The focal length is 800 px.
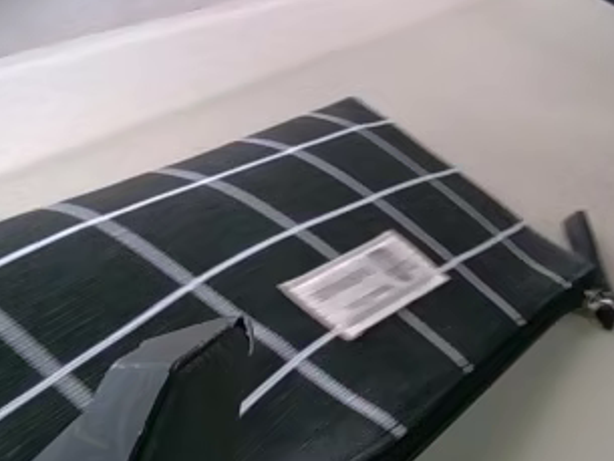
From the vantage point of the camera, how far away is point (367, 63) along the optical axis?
1.482 feet

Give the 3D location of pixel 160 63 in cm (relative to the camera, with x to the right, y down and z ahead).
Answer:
(-6.6, -7.7, 39.2)

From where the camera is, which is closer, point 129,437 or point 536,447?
point 129,437

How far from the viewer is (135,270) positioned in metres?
0.233

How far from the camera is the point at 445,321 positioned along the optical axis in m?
0.251

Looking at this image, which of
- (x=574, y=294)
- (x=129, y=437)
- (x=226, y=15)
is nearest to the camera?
(x=129, y=437)

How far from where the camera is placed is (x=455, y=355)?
0.783ft

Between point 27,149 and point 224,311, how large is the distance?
12.1cm

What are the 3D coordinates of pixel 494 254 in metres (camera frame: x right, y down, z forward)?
(0.070, 0.009, 0.292)

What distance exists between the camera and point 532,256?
0.980 feet

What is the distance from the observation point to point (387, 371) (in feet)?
0.735

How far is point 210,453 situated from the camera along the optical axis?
3.47 inches

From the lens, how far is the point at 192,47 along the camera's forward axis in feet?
1.359

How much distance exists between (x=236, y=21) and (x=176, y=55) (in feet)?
0.211

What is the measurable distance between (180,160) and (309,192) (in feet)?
0.181

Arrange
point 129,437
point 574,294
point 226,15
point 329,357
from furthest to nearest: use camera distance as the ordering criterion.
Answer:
point 226,15 → point 574,294 → point 329,357 → point 129,437

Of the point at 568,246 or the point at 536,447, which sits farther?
the point at 568,246

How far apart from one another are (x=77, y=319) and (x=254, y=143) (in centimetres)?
12.3

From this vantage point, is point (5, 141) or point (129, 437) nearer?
point (129, 437)

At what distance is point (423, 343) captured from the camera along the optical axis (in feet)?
0.786

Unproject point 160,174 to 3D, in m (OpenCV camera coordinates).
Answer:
(-0.049, -0.019, 0.284)

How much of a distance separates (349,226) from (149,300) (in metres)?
0.081

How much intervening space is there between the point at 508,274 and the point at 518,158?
132mm
